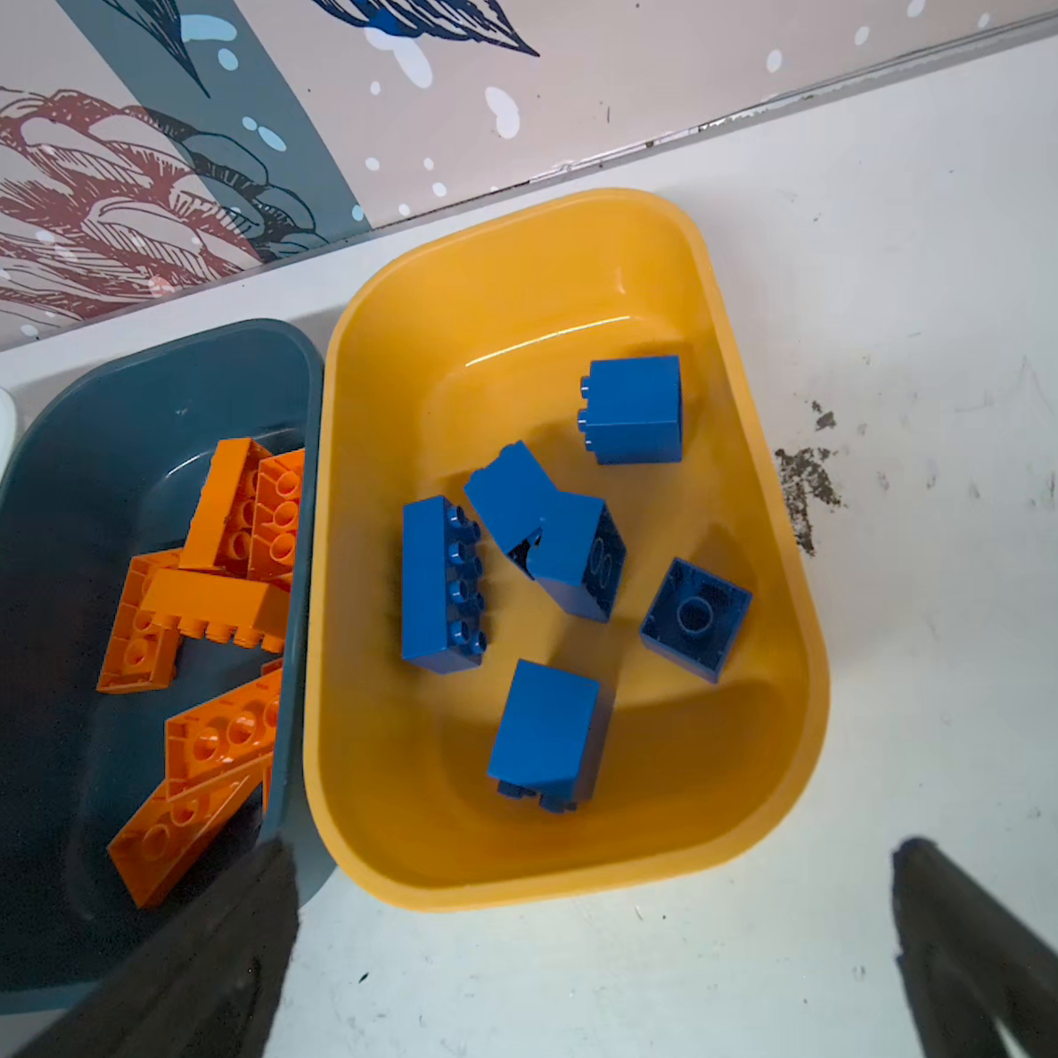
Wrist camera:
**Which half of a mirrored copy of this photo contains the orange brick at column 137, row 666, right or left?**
right

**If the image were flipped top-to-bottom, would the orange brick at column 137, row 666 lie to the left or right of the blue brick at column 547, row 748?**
left

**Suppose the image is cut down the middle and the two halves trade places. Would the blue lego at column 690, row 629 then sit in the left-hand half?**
yes

